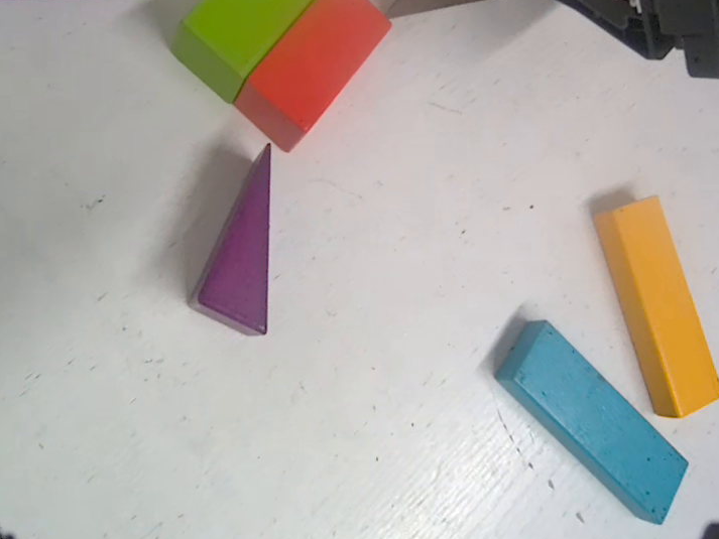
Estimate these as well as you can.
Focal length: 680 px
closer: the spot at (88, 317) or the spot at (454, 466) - The spot at (88, 317).
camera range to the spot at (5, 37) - 9 inches.
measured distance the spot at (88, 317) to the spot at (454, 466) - 6 inches.
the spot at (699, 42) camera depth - 9 inches.
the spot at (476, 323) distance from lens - 12 inches.
